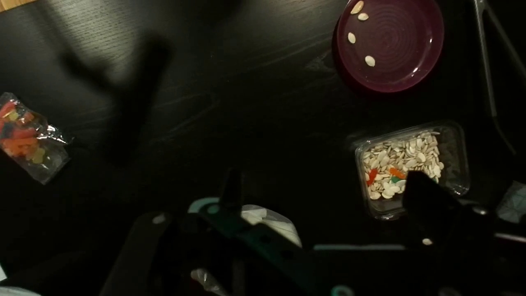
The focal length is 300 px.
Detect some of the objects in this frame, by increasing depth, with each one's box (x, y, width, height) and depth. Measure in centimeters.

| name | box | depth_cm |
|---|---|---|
| clear candy bag | [0, 92, 70, 92] | 50.8 |
| purple bowl | [333, 0, 111, 92] | 52.2 |
| clear plastic container | [355, 121, 115, 99] | 52.9 |

